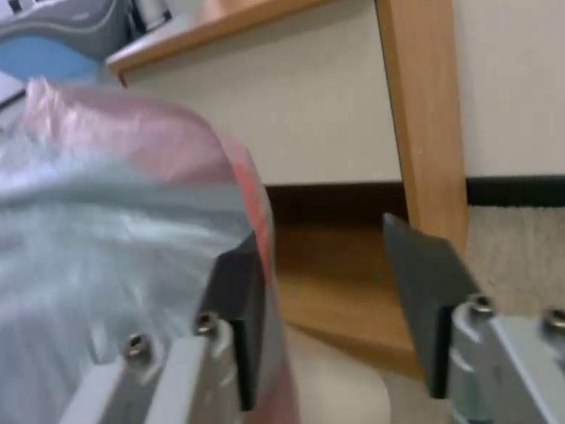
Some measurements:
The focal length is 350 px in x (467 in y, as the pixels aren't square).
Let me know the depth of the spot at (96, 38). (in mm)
The camera is 5210 millimetres from the spot at (96, 38).
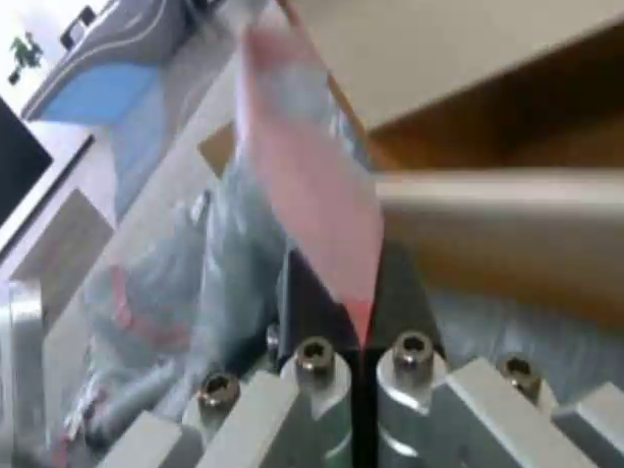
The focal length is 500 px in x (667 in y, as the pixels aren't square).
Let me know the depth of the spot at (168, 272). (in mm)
The camera is 970 millimetres from the spot at (168, 272).
